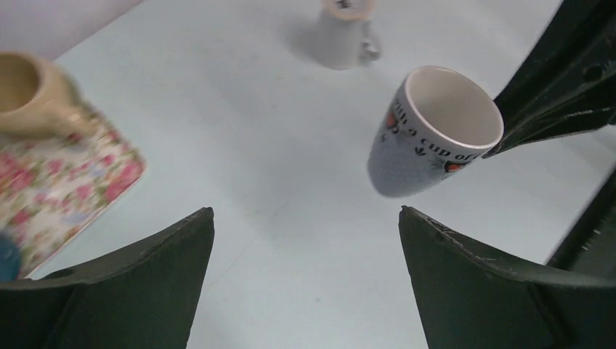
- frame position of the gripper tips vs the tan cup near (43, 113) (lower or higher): lower
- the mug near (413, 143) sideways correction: 6.5 centimetres right
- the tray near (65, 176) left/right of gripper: left
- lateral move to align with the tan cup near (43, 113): 30.0 centimetres left
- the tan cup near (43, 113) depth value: 35.1 centimetres
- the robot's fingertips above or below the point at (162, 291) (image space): above
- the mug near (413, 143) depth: 19.1 centimetres
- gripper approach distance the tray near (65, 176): 18.1 centimetres
